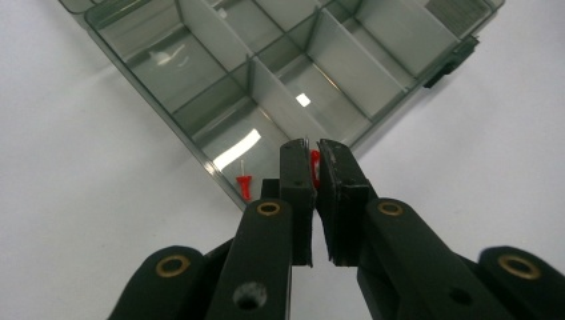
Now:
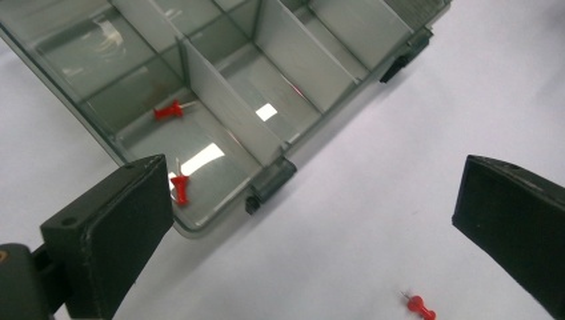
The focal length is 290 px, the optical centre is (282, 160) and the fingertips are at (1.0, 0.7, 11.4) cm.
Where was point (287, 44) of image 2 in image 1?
[339, 56]
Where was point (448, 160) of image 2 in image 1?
[491, 162]
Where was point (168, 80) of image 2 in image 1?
[233, 91]
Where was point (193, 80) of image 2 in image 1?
[256, 91]
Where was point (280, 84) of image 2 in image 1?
[329, 91]
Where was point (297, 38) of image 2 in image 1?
[350, 50]
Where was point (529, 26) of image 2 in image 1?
out of view
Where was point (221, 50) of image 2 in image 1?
[277, 61]
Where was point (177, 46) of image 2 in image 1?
[247, 63]
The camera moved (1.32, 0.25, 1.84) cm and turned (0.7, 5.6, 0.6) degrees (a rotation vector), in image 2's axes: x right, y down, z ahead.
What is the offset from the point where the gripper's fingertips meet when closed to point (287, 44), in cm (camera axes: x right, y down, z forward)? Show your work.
In image 1: (339, 56)
Lens distortion: small
Corrected for the turn = (339, 56) rotated by (-0.7, -5.6, -0.6) degrees = (309, 61)
Disparity in x = 309 - 287 = 22 px
Pixels from centre = 309 - 282 = 27 px
Depth = (focal length × move right - pixels from centre × move ahead) / disparity = (290 × 1.32 - 27 × 1.84) / 22 = (382.8 - 49.68) / 22 = 333.12 / 22 = 15.1 cm
Right of the camera = (x - centre x) × depth / focal length = (287 - 282) × 15.1 / 290 = 0.3 cm
Down from the camera = (y - centre y) × depth / focal length = (44 - 160) × 15.1 / 290 = -6.0 cm
Offset = (right, down, depth) - fingertips = (0.3, -6.0, 15.1) - (1.0, 0.7, 11.4) = (-0.7, -6.7, 3.7) cm
Is that point where the fingertips would close? no
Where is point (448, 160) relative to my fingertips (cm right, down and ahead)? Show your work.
In image 1: (491, 162)
Lens distortion: small
Corrected for the turn = (491, 162) rotated by (-0.7, -5.6, -0.6) degrees = (451, 163)
Disparity in x = 451 - 448 = 3 px, too small to triangulate
Depth ≈ 19.0 cm
Right of the camera = (x - centre x) × depth / focal length = (448 - 282) × 19.0 / 290 = 10.9 cm
Down from the camera = (y - centre y) × depth / focal length = (160 - 160) × 19.0 / 290 = 0.0 cm
Offset = (right, down, depth) - fingertips = (10.9, 0.0, 19.0) - (1.0, 0.7, 11.4) = (9.9, -0.7, 7.6) cm
Is that point where the fingertips would close? no
